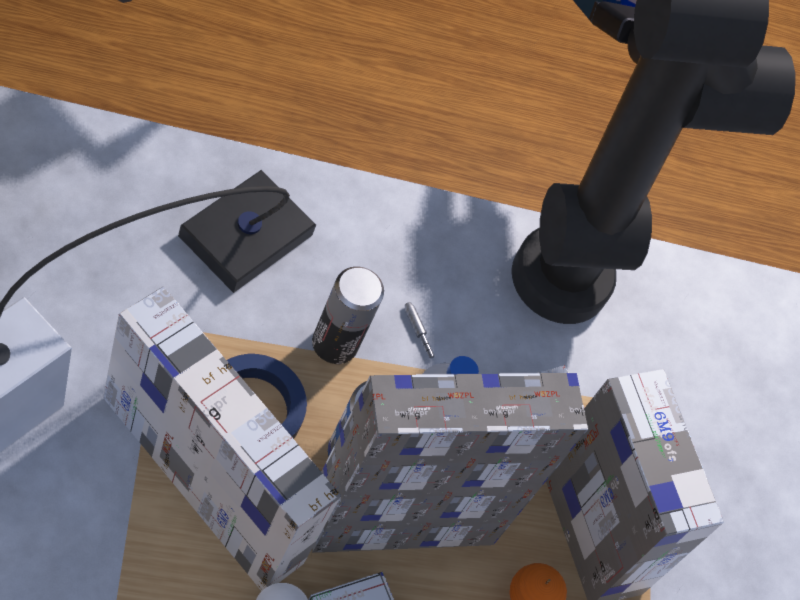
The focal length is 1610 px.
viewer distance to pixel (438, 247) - 1.89 m
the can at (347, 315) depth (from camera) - 1.68 m
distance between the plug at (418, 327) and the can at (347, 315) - 0.15 m
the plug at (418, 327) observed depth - 1.82 m
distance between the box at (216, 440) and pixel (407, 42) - 1.66 m
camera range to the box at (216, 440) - 1.51 m
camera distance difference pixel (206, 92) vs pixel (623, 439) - 1.29 m
